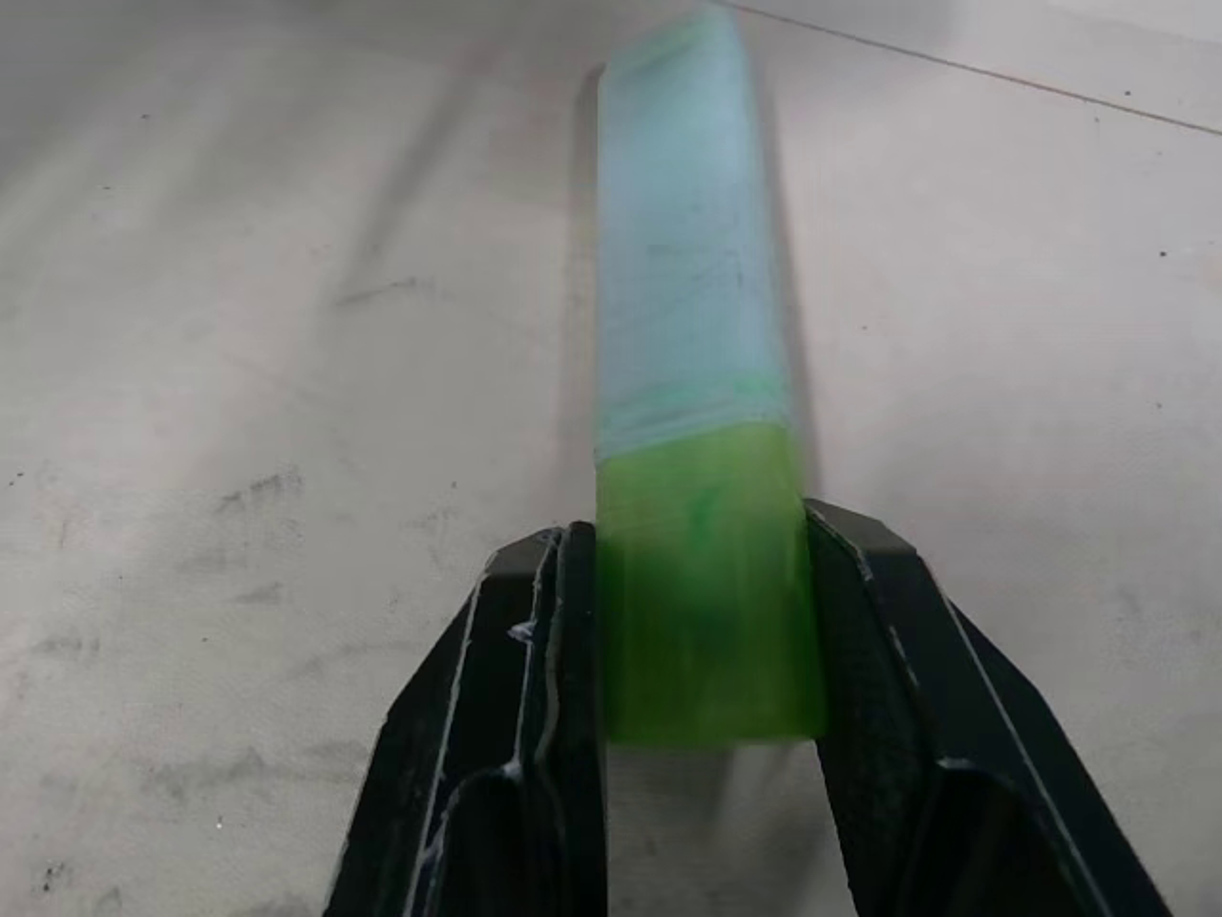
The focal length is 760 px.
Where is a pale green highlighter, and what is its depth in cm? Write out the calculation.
Position in the image: (692, 383)
Edges: (597, 387), (789, 370)
Span in the image = sqrt((789 - 597)**2 + (387 - 370)**2) = 193 px
Physical span ~ 2.5 cm
Depth = focal length * physical span / span in the image = 760 * 2.5 / 193 = 9.8 cm
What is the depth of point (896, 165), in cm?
13.9
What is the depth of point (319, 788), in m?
0.10
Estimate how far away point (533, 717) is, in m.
0.06
